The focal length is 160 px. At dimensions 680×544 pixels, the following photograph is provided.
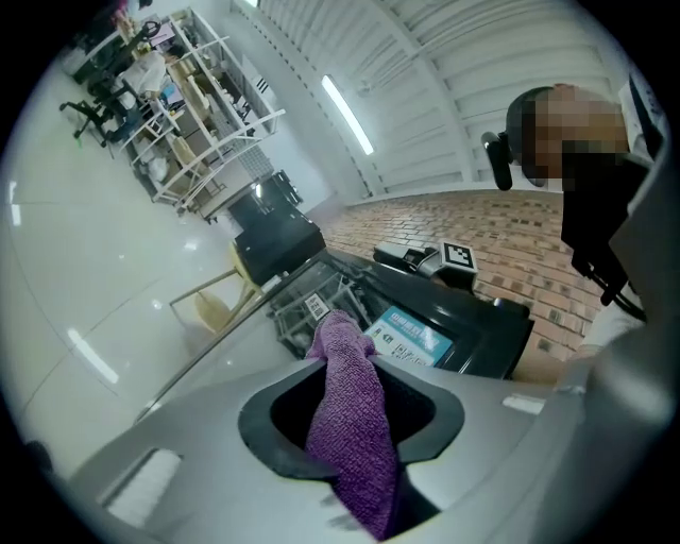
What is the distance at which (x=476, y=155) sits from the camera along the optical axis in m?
1.12

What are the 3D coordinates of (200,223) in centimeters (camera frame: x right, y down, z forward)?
(-267.5, -90.9, 229.0)

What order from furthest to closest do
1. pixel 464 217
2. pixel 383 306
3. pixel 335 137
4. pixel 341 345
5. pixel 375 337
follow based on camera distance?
pixel 335 137, pixel 464 217, pixel 383 306, pixel 375 337, pixel 341 345

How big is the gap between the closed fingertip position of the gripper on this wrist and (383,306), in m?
0.06

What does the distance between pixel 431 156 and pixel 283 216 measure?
1.87 metres

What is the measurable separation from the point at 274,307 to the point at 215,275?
2160 millimetres

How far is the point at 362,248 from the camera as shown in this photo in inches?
50.44

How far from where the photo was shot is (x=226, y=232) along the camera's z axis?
11.314 feet

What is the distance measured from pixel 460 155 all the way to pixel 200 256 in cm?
327.1

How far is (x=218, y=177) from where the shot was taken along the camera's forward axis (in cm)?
240.6

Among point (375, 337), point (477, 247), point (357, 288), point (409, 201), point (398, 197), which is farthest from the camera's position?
point (398, 197)

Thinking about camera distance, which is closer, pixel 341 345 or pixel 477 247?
pixel 341 345

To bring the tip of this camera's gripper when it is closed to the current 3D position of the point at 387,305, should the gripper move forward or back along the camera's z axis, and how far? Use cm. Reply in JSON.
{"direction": "forward", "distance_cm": 5.0}

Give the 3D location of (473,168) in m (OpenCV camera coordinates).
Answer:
(1.305, -1.068, 1.197)

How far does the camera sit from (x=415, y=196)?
1.62 m

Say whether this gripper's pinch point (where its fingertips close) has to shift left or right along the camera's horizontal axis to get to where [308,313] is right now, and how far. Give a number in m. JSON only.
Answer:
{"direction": "left", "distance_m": 0.060}

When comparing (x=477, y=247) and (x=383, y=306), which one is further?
(x=477, y=247)

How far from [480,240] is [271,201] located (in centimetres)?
411.7

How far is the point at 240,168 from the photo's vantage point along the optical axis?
2.61m

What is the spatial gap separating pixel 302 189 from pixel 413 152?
2771mm

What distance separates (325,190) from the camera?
385.9 centimetres

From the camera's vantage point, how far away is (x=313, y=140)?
91.76 inches

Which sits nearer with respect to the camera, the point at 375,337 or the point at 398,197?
the point at 375,337

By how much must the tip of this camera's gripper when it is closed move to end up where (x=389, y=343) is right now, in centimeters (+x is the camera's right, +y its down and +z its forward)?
(3.0, 0.8, 1.9)

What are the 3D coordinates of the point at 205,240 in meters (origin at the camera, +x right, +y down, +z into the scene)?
(-2.304, -0.532, 2.125)

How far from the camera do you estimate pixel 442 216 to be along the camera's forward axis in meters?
1.03

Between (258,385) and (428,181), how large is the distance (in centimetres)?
247.4
